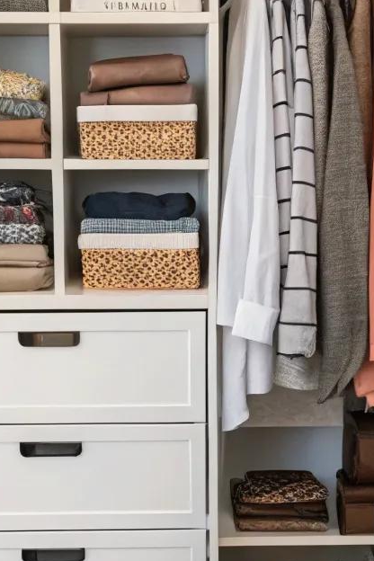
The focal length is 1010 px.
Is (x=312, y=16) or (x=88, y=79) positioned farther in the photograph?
(x=88, y=79)

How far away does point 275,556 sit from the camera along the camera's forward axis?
8.28ft

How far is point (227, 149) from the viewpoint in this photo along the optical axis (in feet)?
6.54

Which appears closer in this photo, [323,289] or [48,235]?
[323,289]

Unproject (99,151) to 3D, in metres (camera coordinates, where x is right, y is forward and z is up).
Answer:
(-0.18, 2.05, 0.26)

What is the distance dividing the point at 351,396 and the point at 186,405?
0.53 metres

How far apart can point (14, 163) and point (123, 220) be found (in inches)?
9.7

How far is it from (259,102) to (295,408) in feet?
2.63

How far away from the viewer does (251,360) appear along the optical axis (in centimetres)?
197

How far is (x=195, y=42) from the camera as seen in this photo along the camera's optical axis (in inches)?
92.8

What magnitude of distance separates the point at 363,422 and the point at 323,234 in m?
0.52

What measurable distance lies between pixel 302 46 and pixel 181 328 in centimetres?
60

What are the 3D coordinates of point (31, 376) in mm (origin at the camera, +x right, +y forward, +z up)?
(-308, 2027, -190)

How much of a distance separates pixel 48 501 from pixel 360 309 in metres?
0.73

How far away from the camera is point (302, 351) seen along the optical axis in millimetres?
1882

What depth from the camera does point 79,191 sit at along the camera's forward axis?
242cm

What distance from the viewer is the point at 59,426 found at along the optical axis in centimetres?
204

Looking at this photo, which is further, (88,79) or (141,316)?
(88,79)

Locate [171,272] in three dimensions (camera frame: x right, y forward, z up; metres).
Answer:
(-0.03, 2.07, 0.02)

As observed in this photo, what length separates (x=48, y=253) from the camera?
213 centimetres

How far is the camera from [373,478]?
216cm
